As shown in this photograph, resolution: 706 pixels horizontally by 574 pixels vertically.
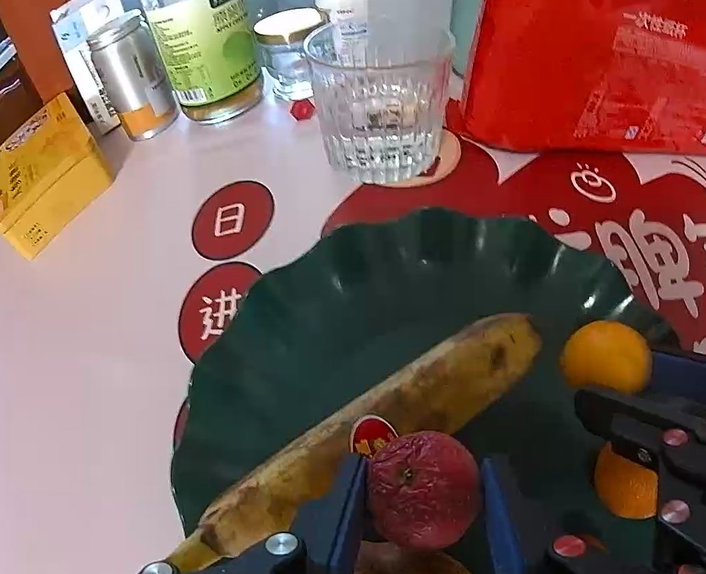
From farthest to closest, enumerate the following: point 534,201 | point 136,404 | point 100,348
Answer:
point 534,201 → point 100,348 → point 136,404

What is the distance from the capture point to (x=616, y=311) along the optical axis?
174mm

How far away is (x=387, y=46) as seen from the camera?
0.263 meters

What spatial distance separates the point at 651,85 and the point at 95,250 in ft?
1.270

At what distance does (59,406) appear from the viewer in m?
0.202

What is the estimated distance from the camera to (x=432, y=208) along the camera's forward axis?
0.662 feet

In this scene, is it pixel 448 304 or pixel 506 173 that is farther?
pixel 506 173

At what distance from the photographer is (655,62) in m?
0.182

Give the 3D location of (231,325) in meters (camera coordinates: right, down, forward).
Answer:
(-0.056, 0.016, 0.186)

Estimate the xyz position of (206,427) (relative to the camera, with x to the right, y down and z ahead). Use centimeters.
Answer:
(-6.4, 5.6, 16.4)

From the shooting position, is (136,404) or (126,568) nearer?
(126,568)

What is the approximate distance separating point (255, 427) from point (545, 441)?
0.127 meters

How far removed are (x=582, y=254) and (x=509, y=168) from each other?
96 millimetres

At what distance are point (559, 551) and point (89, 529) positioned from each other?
0.729 feet

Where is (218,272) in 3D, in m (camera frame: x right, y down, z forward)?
(-0.078, -0.010, 0.234)

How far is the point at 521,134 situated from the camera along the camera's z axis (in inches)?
9.79

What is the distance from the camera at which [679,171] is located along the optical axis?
0.257m

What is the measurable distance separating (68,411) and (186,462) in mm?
111

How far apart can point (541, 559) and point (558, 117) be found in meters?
0.254

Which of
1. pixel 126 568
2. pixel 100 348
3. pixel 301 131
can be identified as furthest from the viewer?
pixel 301 131

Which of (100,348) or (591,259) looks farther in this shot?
(100,348)

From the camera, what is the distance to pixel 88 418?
19.6cm

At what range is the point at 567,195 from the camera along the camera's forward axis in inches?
9.60
